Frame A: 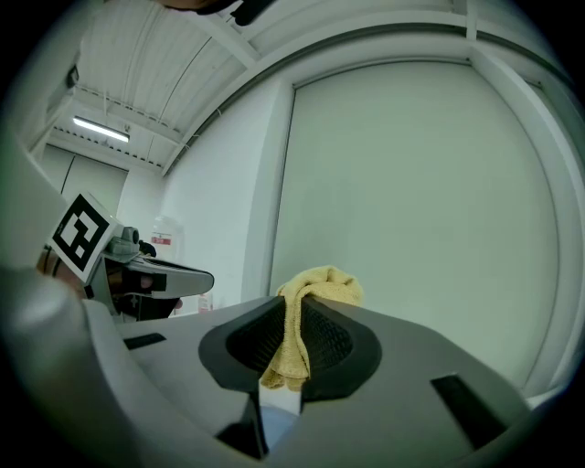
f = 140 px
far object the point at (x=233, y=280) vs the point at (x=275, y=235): the point at (x=275, y=235)
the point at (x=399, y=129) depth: 48.3 cm
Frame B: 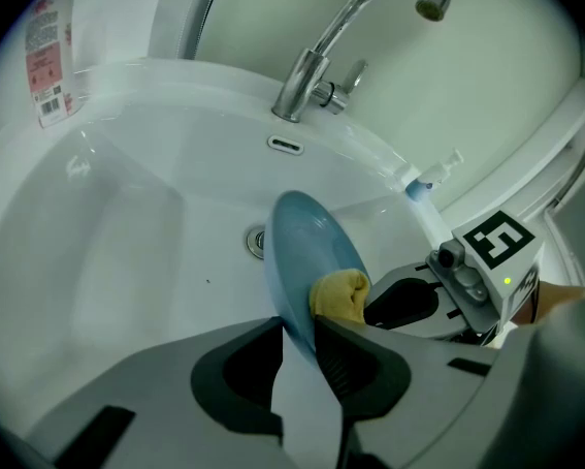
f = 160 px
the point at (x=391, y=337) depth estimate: 6.0 cm
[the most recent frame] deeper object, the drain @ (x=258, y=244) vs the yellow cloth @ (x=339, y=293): the drain
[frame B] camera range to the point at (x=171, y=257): 17.6 cm
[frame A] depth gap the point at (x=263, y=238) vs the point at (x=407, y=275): 28.9 cm
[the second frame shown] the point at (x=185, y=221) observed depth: 20.6 cm
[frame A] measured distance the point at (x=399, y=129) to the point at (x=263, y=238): 88.6 cm
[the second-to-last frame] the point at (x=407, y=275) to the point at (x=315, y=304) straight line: 52.9 cm
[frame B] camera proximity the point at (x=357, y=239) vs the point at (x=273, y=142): the point at (x=273, y=142)
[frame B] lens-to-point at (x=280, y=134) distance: 19.6 cm
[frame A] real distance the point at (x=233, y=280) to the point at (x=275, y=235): 32.1 cm
